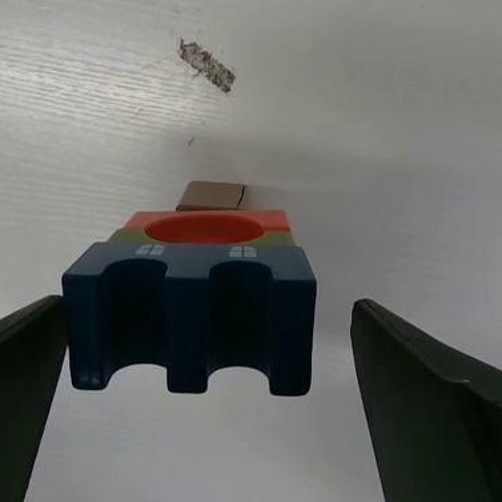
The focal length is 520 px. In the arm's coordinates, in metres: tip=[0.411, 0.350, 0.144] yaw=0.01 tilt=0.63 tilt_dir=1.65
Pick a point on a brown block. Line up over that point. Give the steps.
Brown block: pixel (203, 196)
Spot straight below the gripper: (207, 309)
Offset right in the picture ≈ -0.011 m
Offset up in the picture ≈ 0.016 m
Picture right, in the arm's axes = (cos(yaw), sin(yaw)) = (cos(0.01), sin(0.01)) = (1.000, 0.010)
Picture up, in the arm's axes = (-sin(yaw), cos(yaw)) = (-0.010, 1.000)
Move = offset right * picture right + offset up * picture up = -0.011 * (1.000, 0.010) + 0.016 * (-0.010, 1.000) = (-0.011, 0.016) m
New position = tip + move = (0.411, 0.350) + (-0.011, 0.016) = (0.400, 0.366) m
Distance to move = sqrt((-0.011)^2 + 0.016^2) = 0.019 m
Lined up to begin with (within 0.02 m)? 0.019 < 0.02, so yes
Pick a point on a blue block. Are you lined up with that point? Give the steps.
Blue block: pixel (193, 309)
Spot straight below the gripper: (207, 309)
Offset right in the picture ≈ -0.001 m
Offset up in the picture ≈ 0.010 m
Picture right, in the arm's axes = (cos(yaw), sin(yaw)) = (cos(0.01), sin(0.01)) = (1.000, 0.010)
Picture up, in the arm's axes = (-sin(yaw), cos(yaw)) = (-0.010, 1.000)
Move = offset right * picture right + offset up * picture up = -0.001 * (1.000, 0.010) + 0.010 * (-0.010, 1.000) = (-0.001, 0.010) m
New position = tip + move = (0.411, 0.350) + (-0.001, 0.010) = (0.410, 0.360) m
Distance to move = sqrt((-0.001)^2 + 0.010^2) = 0.010 m
Lined up (within 0.02 m)? 0.010 < 0.02, so yes
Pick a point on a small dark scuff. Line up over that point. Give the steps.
Small dark scuff: pixel (199, 59)
Spot straight below the gripper: (207, 309)
Offset right in the picture ≈ -0.014 m
Offset up in the picture ≈ 0.079 m
Picture right, in the arm's axes = (cos(yaw), sin(yaw)) = (cos(0.01), sin(0.01)) = (1.000, 0.010)
Picture up, in the arm's axes = (-sin(yaw), cos(yaw)) = (-0.010, 1.000)
Move = offset right * picture right + offset up * picture up = -0.014 * (1.000, 0.010) + 0.079 * (-0.010, 1.000) = (-0.015, 0.079) m
New position = tip + move = (0.411, 0.350) + (-0.015, 0.079) = (0.396, 0.429) m
Distance to move = sqrt((-0.015)^2 + 0.079^2) = 0.080 m
Lined up to begin with (within 0.02 m)? 0.080 >= 0.02, so no
